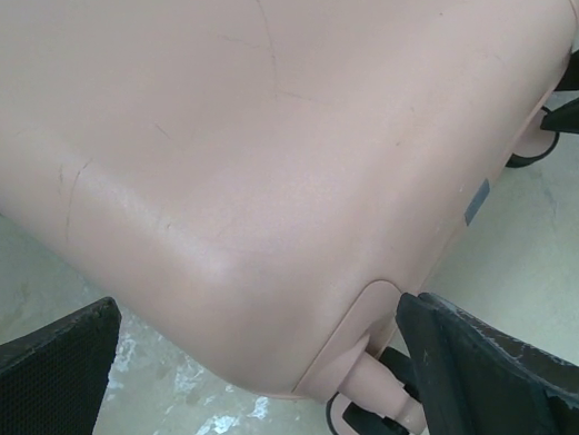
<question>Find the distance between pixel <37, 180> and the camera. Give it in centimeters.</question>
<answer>25.8 centimeters.</answer>
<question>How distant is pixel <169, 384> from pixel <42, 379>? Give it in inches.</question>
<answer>14.2 inches.</answer>
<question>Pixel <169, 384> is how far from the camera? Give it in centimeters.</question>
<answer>43.2 centimeters.</answer>
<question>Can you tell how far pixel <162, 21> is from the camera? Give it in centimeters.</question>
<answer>28.0 centimeters.</answer>
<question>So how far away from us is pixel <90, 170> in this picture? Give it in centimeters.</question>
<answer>25.3 centimeters.</answer>
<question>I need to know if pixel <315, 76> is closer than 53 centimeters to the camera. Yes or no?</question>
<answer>Yes.</answer>
